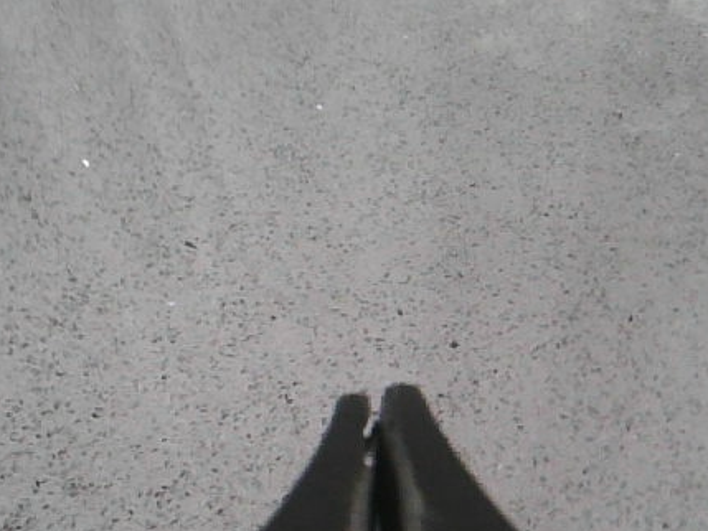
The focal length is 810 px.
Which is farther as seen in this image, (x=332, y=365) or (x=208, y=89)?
(x=208, y=89)

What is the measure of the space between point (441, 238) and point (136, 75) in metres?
0.208

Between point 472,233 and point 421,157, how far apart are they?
57 millimetres

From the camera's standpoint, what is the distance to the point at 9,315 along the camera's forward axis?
0.340m

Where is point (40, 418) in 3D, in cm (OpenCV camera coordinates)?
(-11.5, 5.6, 30.7)

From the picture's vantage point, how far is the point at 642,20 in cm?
48.6

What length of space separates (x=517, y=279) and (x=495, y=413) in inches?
2.67

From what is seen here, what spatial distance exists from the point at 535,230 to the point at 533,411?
9.6cm

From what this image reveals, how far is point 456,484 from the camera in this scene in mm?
87

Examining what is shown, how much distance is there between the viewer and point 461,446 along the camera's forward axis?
0.295 metres

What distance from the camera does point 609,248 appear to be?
14.14 inches

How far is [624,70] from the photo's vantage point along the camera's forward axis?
451 millimetres

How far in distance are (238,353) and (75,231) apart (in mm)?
107

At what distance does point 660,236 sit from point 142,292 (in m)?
0.229

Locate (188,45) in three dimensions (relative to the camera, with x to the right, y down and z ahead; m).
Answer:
(-0.097, -0.129, 0.475)

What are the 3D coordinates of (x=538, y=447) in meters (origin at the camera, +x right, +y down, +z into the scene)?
(0.066, 0.065, 0.294)

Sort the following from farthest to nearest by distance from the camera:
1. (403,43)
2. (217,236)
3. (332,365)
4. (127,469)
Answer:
(403,43) > (217,236) > (332,365) > (127,469)

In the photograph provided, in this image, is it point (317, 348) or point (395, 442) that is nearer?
point (395, 442)

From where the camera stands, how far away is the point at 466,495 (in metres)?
0.085

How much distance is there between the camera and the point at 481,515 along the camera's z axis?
8.2cm

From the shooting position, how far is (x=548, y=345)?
32.4 cm

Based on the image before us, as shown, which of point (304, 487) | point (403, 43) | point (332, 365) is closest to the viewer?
point (304, 487)

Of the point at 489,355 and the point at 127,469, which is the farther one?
the point at 489,355
